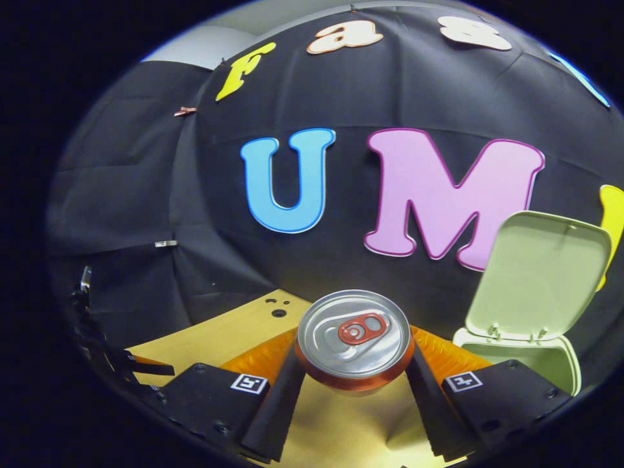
The z-distance from the camera to the spot at pixel (312,353) is 80 millimetres.
From the lens, the spot at pixel (276,341) is about 113 millimetres away.
In the depth comparison of the spot at pixel (326,97) and the spot at pixel (231,314), the closer one is the spot at pixel (326,97).
Along the camera's viewing axis, the spot at pixel (238,238) is 795 millimetres out.
The spot at pixel (276,341) and the spot at pixel (326,97) sit about 540 millimetres from each other.
The distance between the camera and the spot at pixel (236,262) comes out to 893 millimetres.
Measured from the camera, the spot at pixel (266,284) is 903 millimetres away.
